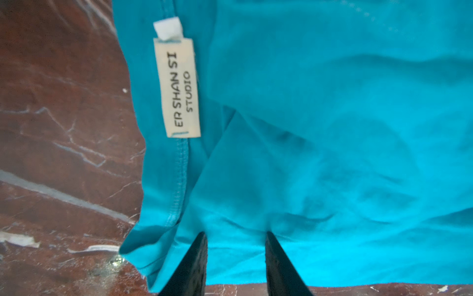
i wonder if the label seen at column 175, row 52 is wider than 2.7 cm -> Nope.
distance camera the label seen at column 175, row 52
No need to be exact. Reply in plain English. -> Estimated at 7 cm.
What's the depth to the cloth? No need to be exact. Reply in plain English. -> I'd say 8 cm.
